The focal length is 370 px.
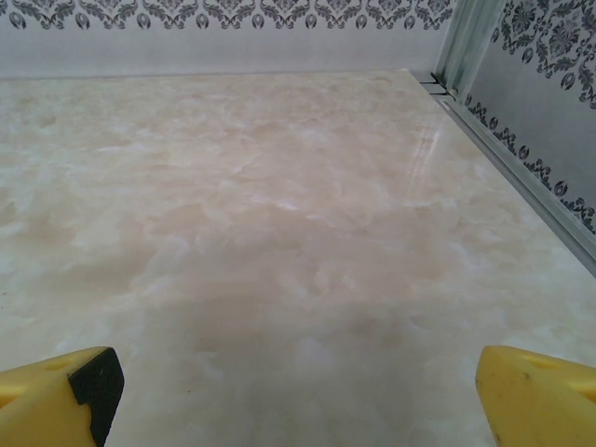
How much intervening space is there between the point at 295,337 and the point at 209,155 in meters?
0.169

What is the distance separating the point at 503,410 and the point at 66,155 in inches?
12.48

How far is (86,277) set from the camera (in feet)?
0.674

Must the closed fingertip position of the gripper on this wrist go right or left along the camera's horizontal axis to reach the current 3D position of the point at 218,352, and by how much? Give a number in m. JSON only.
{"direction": "left", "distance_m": 0.040}

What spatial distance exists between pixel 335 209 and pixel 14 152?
9.91 inches

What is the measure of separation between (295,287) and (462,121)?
289mm

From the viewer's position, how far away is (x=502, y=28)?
0.401m

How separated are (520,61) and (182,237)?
388 mm

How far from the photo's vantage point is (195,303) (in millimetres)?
199

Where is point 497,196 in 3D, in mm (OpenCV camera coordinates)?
(153, -24, 279)

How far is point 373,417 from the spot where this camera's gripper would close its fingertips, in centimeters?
9.2

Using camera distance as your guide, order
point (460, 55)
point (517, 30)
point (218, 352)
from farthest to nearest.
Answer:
point (460, 55) → point (517, 30) → point (218, 352)

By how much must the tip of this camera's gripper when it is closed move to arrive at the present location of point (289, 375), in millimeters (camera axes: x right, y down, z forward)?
(-5, 35, 81)

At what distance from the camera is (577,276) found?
228mm

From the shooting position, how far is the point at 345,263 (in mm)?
224

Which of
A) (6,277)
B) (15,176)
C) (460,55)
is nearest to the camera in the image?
(6,277)

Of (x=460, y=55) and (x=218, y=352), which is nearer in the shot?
(x=218, y=352)

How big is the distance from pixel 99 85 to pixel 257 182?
221 mm

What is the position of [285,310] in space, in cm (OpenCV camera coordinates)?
(-0.7, 4.5, 19.9)

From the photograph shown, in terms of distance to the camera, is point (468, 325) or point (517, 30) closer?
point (468, 325)

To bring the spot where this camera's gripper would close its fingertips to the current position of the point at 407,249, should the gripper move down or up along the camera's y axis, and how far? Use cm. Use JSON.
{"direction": "up", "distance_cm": 2.1}

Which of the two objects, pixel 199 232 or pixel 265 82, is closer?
pixel 199 232

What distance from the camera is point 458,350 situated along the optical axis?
0.618 feet

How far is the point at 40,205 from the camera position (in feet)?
0.797

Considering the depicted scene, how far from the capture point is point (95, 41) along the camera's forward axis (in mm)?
384

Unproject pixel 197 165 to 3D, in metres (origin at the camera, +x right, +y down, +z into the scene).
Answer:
(-0.077, -0.048, 0.282)

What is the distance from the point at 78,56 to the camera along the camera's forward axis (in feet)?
1.276
